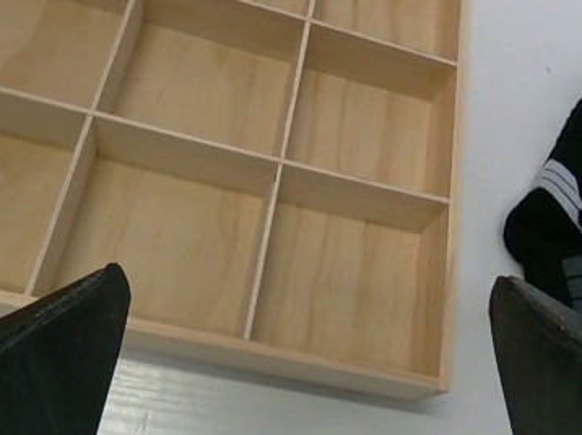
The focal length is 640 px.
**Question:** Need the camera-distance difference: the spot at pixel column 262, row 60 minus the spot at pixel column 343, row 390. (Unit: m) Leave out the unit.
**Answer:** 0.075

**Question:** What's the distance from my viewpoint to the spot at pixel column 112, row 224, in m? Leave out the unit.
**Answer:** 0.383

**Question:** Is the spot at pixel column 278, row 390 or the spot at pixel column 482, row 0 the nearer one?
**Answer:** spot at pixel column 278, row 390

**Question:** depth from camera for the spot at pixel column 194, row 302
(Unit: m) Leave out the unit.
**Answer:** 0.374

